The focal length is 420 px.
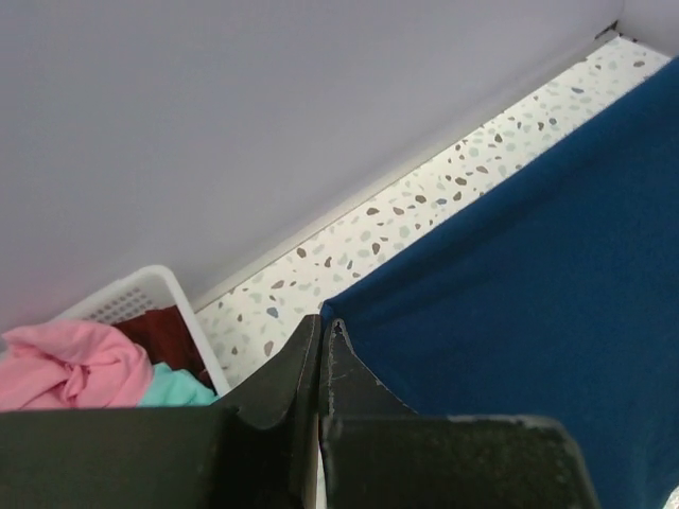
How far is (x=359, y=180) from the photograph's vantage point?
26.64 inches

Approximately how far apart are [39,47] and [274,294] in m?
0.380

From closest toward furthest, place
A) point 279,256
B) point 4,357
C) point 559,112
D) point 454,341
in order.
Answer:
1. point 454,341
2. point 4,357
3. point 279,256
4. point 559,112

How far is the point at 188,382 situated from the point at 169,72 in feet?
1.090

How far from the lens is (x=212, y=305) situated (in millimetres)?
613

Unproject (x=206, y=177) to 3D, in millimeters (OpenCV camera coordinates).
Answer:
(-174, -99, 511)

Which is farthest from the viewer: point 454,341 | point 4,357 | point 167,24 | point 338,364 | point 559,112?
point 559,112

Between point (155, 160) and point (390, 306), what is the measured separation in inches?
15.22

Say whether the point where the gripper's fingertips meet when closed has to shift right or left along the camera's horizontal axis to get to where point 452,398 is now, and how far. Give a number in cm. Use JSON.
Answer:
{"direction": "right", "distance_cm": 5.5}

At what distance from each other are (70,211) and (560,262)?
475mm

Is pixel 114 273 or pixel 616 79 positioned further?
pixel 616 79

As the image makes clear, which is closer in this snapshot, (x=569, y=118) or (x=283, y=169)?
(x=283, y=169)

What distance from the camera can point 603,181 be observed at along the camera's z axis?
0.183 meters

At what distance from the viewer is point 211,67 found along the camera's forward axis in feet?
1.396

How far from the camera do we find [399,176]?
2.235 ft

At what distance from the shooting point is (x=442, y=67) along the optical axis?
0.614 meters

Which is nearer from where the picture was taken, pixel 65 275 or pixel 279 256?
pixel 65 275

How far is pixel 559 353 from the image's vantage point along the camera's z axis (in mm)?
188

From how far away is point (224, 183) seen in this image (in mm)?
533

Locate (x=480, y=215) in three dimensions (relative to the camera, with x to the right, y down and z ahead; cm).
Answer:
(5.8, -1.8, 17.8)

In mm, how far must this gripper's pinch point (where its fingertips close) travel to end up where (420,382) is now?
59

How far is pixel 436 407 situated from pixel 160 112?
1.323ft

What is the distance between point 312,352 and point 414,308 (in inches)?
3.31

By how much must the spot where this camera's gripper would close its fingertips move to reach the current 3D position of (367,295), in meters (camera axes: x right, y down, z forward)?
(0.017, -0.009, 0.023)

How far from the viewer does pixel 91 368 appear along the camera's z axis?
49.4 centimetres

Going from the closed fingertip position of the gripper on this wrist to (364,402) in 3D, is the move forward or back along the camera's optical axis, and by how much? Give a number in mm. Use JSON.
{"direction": "back", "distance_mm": 72}

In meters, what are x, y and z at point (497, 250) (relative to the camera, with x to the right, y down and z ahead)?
(0.067, -0.003, 0.183)
